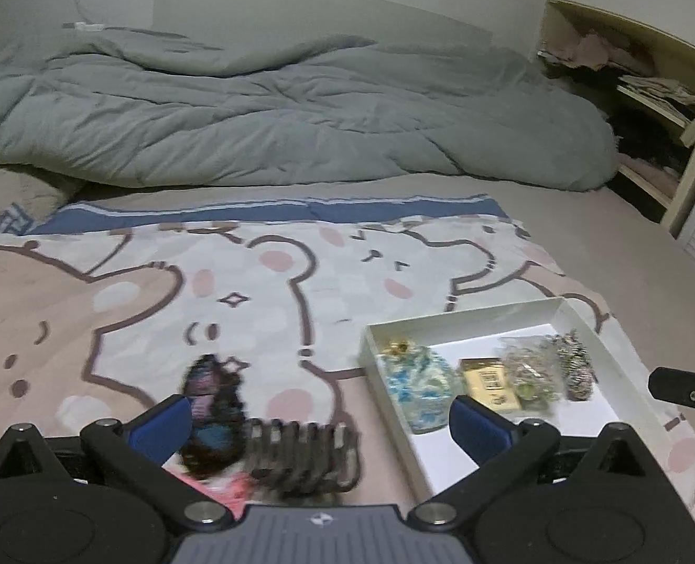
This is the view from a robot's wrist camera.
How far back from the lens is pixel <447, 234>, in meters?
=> 0.657 meters.
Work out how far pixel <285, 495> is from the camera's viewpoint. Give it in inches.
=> 11.5 inches.
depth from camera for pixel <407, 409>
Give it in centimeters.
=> 36.0 centimeters.
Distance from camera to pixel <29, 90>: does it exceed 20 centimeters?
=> Yes.
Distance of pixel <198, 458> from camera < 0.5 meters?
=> Yes.
